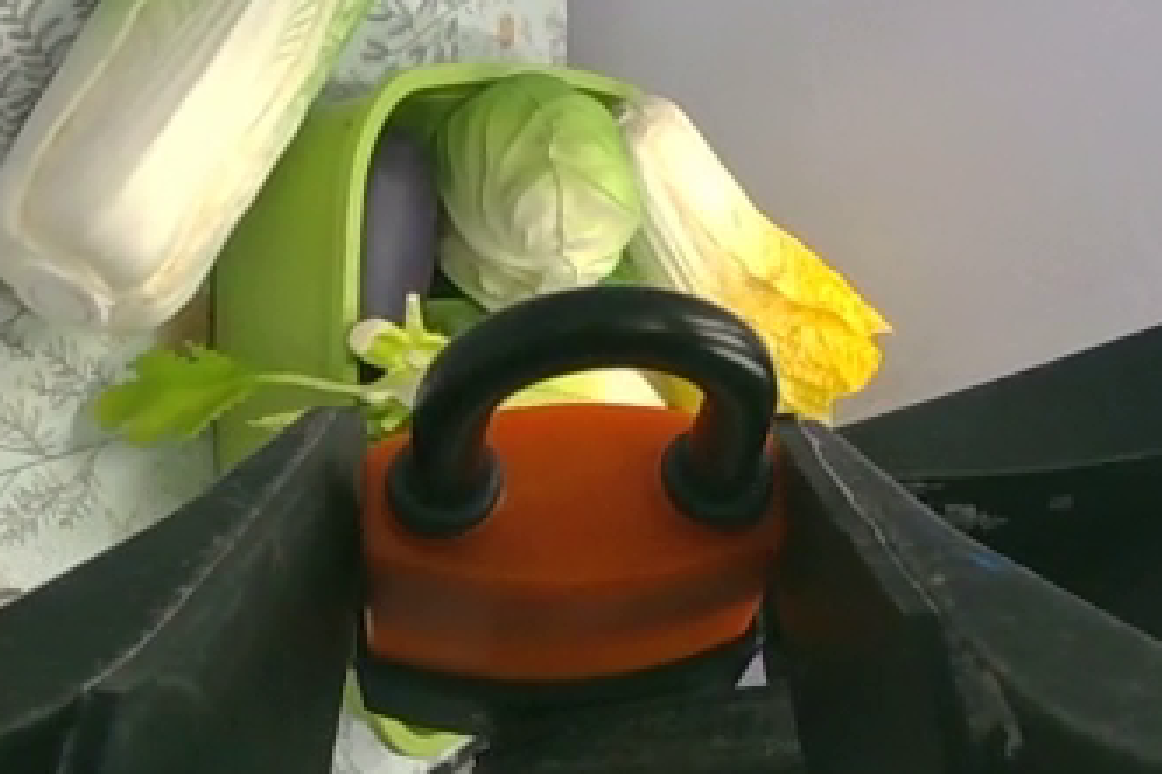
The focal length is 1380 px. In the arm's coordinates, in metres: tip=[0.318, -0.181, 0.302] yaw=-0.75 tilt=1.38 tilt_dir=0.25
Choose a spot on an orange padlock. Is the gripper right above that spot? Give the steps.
Orange padlock: at (561, 555)
Going straight down, the gripper lands at: (565, 444)
Gap right in the picture ~ -0.017 m
Gap up in the picture ~ -0.011 m
Picture right, in the arm's axes = (cos(yaw), sin(yaw)) = (cos(-0.75), sin(-0.75)) = (0.732, -0.682)
Picture up, in the arm's axes = (-sin(yaw), cos(yaw)) = (0.682, 0.732)
Move = gap right * picture right + gap up * picture up = -0.017 * (0.732, -0.682) + (-0.011) * (0.682, 0.732) = (-0.020, 0.004) m
Target = tip + move = (0.318, -0.181) + (-0.020, 0.004) = (0.298, -0.177) m
Length of the move = sqrt((-0.020)**2 + 0.004**2) = 0.02040 m
Lined up (within 0.02 m)? 0.02040 >= 0.02, so no
